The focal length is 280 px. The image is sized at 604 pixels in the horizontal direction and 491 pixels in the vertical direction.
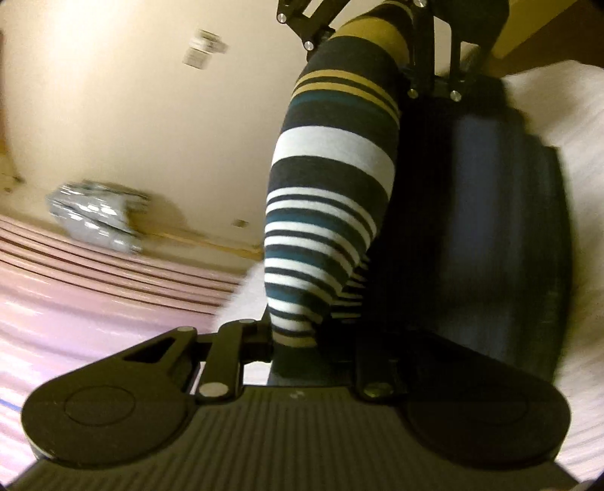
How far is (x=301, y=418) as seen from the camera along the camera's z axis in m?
0.057

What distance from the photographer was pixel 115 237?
1512 millimetres

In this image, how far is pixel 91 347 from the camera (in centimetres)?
122.2

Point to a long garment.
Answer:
(332, 181)

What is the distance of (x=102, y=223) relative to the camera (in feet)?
4.871

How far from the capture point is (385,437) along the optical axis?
0.050m

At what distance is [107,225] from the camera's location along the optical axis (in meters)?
1.499

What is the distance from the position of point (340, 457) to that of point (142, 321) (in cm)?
180.3

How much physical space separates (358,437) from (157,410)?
4.6 cm

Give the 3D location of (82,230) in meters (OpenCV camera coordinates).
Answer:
(-1.448, -0.128, 1.438)

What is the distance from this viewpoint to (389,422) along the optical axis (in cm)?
5.5

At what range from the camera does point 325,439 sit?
5.1 cm

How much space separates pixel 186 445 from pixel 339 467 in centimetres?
3.3

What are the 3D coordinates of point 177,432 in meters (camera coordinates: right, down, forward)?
(-0.028, 0.041, 0.049)
